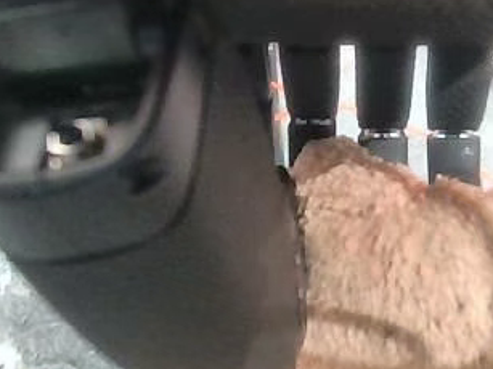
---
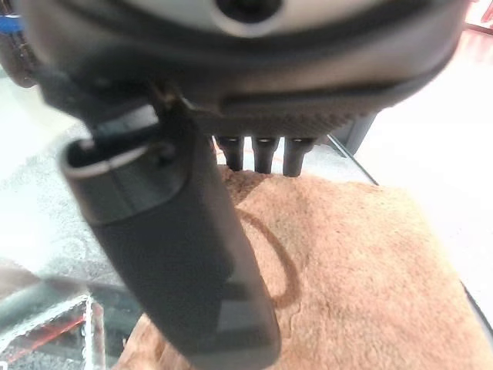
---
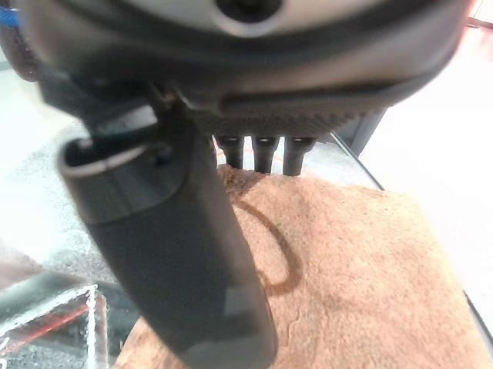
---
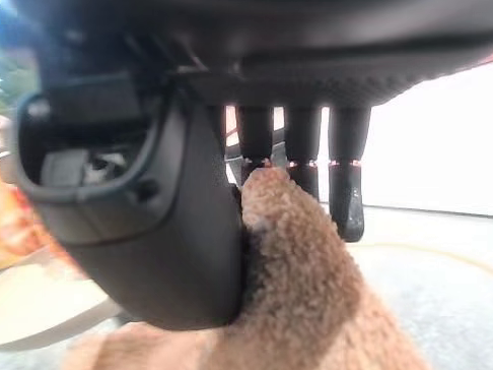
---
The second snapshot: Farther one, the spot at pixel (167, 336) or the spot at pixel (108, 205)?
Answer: the spot at pixel (167, 336)
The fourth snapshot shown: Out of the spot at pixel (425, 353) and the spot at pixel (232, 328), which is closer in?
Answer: the spot at pixel (232, 328)
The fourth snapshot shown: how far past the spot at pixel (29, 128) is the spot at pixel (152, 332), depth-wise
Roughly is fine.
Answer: 7 cm
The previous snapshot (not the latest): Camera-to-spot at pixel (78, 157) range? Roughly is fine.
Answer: 5 cm
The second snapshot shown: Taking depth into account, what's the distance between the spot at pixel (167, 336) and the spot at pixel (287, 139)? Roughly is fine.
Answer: 10 cm
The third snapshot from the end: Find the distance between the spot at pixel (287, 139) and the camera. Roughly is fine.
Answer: 12 cm
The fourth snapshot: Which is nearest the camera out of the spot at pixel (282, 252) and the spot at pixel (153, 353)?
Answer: the spot at pixel (282, 252)
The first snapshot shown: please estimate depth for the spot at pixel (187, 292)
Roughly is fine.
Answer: 8 cm
